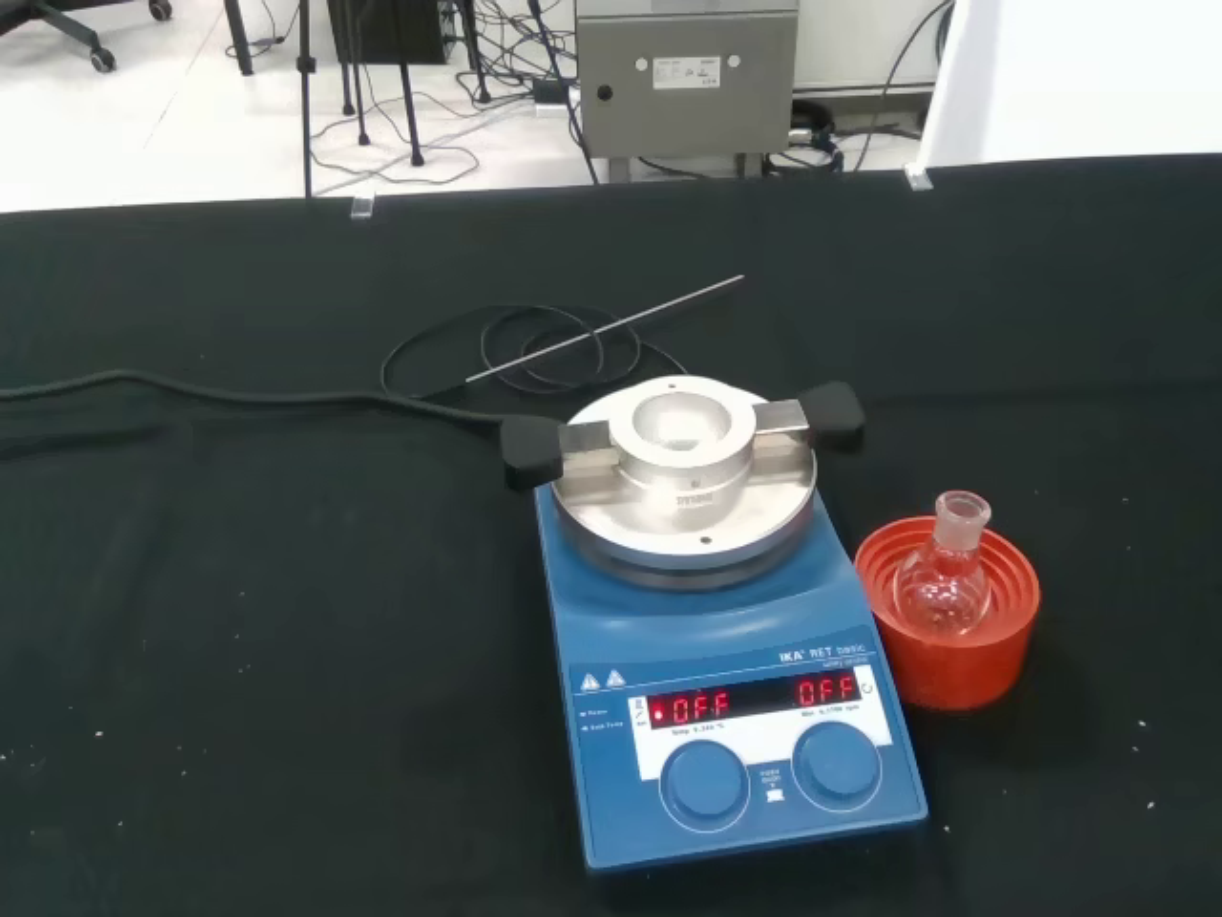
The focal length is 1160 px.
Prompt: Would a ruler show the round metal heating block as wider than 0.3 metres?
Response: no

